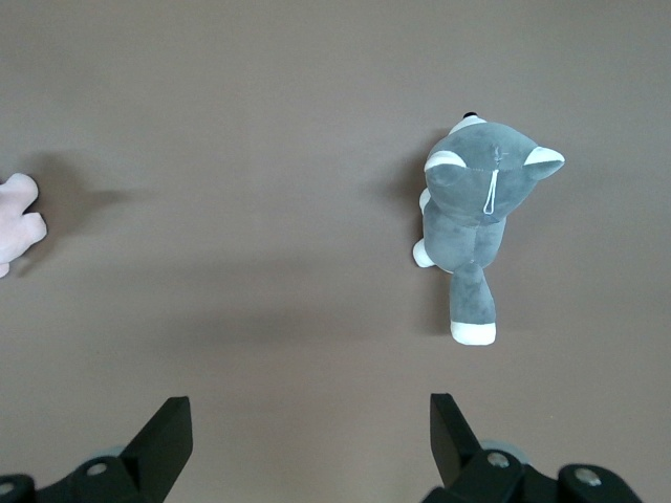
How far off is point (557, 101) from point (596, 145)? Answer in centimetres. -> 8.1
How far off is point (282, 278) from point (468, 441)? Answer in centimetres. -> 47.9
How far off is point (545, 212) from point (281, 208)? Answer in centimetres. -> 36.8
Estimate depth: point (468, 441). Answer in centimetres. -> 11.4
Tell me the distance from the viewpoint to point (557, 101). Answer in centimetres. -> 54.2
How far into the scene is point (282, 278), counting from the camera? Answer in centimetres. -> 57.8
